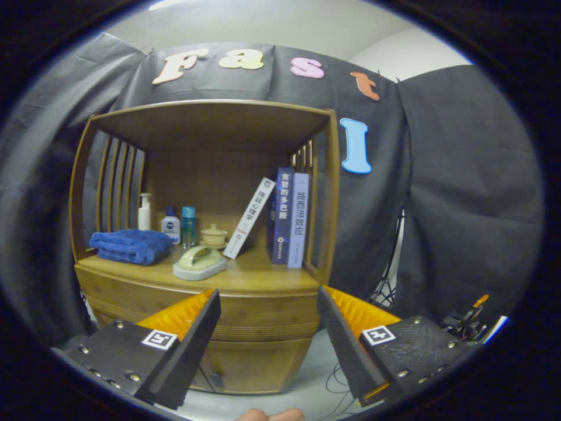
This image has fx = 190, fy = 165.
What's the camera depth reading for the closed drawer at (265, 318)?
A. 96.7 centimetres
B. 174.4 centimetres
C. 29.7 centimetres
D. 53.6 centimetres
C.
Which is nearer to us in this shot, pixel (297, 214) or the tabletop at (265, 275)?
A. the tabletop at (265, 275)
B. pixel (297, 214)
A.
please estimate depth for pixel (352, 259)
A. 148.8 centimetres
B. 83.4 centimetres
B.
Can you tell me which is farther away, pixel (301, 351) or pixel (170, 143)?
A. pixel (301, 351)
B. pixel (170, 143)
B.
Camera distance of pixel (215, 344)?
A. 13.5 centimetres
B. 27.9 centimetres
B.
what is distance of pixel (326, 242) to the camera
A. 34.3 centimetres
B. 51.5 centimetres
A.
